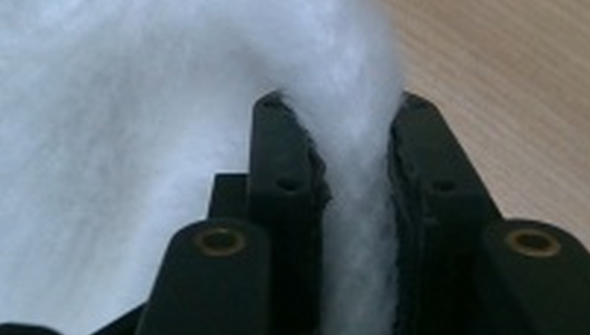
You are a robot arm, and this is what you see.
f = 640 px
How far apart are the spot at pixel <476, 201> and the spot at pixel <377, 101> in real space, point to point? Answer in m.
0.035 m.

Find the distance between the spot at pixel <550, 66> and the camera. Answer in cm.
14.3 cm.

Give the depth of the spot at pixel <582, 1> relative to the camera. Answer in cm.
14.4 cm.

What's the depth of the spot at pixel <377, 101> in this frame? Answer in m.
0.109 m.

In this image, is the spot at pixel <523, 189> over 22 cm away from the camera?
No.

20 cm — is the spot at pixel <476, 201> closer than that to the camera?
Yes.

